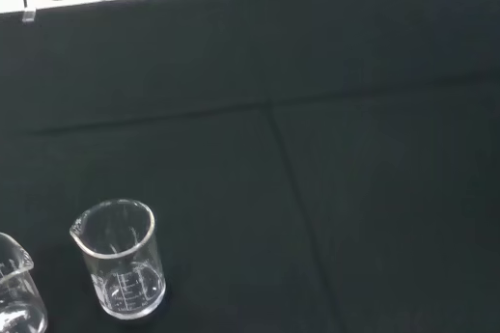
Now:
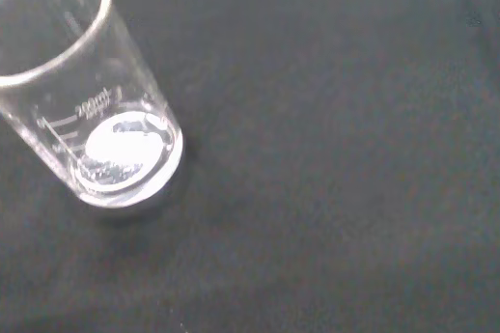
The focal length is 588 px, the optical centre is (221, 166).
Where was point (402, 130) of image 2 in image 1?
[275, 285]
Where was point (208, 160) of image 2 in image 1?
[179, 296]
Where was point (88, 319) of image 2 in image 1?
out of view
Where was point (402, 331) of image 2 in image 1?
out of view
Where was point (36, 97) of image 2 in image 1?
[117, 264]
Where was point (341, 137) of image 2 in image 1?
[246, 287]
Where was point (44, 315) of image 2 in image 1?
out of view
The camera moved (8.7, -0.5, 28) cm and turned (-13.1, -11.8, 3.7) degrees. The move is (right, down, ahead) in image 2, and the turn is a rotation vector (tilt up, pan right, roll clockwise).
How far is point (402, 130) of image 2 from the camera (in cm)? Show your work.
Same point in image 1: (275, 285)
Lens distortion: small
Without the rotation = (275, 285) rotated by (13.1, 11.8, -3.7) degrees = (403, 143)
Parallax in y = 143 - 130 = 13 px
Pixels from centre = 143 - 166 = -23 px
Depth = (focal length * move down - pixels from centre * move ahead) / parallax = (588 * (-0.5) - (-23) * 28) / 13 = (-294 - (-644)) / 13 = 350 / 13 = 26.9 cm
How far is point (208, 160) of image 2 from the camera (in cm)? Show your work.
Same point in image 1: (179, 296)
Lens distortion: small
Without the rotation = (179, 296) rotated by (13.1, 11.8, -3.7) degrees = (305, 158)
Parallax in x = 305 - 208 = 97 px
Pixels from centre = 305 - 221 = 84 px
Depth = (focal length * move right - pixels from centre * move ahead) / parallax = (588 * 8.7 - 84 * 28) / 97 = (5115.6 - 2352) / 97 = 2763.6 / 97 = 28.5 cm
